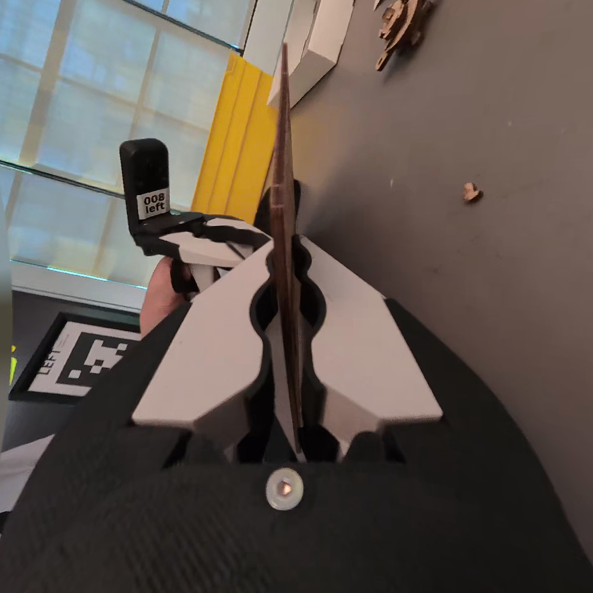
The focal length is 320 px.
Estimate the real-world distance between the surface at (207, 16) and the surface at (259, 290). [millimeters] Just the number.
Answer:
3544
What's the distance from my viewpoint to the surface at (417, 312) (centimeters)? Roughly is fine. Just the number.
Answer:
14
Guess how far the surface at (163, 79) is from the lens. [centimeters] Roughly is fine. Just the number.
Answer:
254
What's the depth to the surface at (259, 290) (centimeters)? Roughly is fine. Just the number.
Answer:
10
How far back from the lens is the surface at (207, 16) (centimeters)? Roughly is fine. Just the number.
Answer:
254
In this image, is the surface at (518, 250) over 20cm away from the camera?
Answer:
nope
